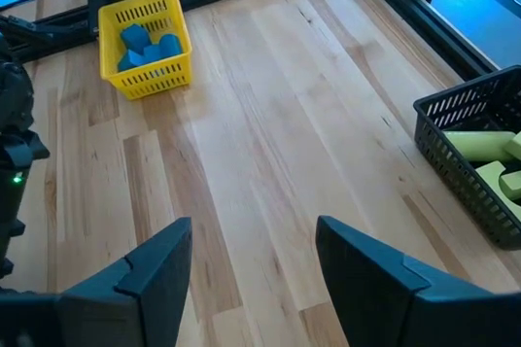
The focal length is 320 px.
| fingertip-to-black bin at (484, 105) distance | 13.6 in |
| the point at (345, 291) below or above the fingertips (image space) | Below |
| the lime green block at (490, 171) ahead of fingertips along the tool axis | 6.4 in |
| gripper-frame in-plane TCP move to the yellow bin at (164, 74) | Left 3.6 in; up 1.4 in |
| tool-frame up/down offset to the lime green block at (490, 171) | Down 1.5 in |
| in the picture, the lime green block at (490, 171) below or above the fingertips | Above |
